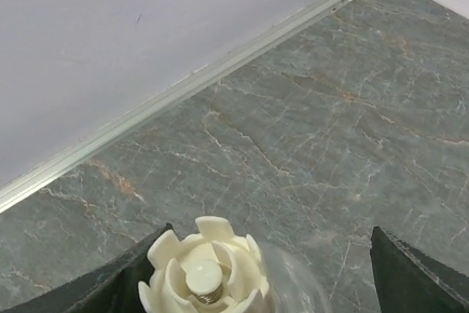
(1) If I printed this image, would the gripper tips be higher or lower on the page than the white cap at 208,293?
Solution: Higher
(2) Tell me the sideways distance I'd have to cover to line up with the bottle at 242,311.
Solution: Left 0.3 inches
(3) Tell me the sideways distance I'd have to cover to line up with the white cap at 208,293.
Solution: Left 0.7 inches
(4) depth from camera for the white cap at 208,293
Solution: About 4.3 inches
